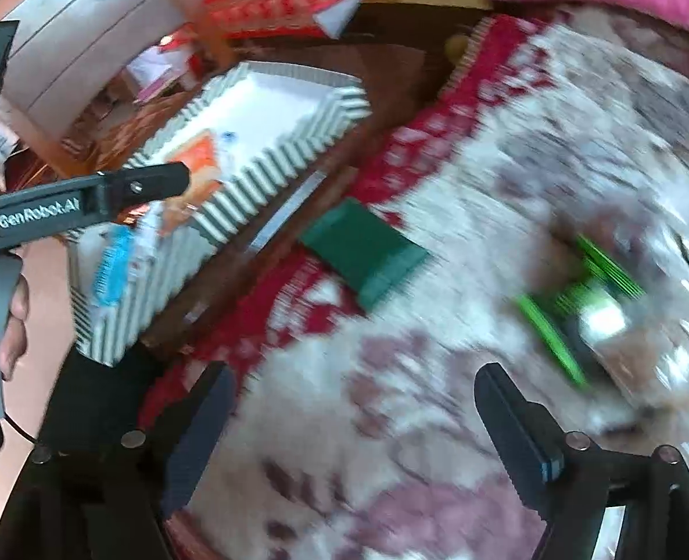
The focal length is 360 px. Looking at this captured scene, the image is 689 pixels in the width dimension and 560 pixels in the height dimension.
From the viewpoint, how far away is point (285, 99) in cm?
35.4

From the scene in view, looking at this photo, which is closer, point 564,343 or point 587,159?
point 564,343

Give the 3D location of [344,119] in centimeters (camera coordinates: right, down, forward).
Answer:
(0.0, -13.6, 28.2)

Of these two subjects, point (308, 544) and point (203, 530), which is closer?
point (308, 544)

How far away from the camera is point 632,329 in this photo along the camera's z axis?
12.5 centimetres

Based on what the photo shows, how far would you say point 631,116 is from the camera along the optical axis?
0.700 feet

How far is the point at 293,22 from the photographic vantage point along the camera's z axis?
0.65 m

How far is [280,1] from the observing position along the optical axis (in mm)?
619

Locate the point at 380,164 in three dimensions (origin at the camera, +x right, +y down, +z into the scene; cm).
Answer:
(3.0, -9.6, 28.6)

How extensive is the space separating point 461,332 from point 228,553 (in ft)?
0.67

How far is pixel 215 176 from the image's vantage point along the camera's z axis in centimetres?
26.0

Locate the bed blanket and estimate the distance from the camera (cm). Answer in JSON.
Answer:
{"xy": [416, 449], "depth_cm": 16.7}

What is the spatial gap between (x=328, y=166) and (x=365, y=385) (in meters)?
0.18

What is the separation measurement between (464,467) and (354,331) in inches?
4.04

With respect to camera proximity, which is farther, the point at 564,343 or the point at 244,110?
the point at 244,110

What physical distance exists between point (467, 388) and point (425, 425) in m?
0.03

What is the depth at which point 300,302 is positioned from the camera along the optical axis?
0.24 metres

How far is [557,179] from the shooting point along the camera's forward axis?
202mm
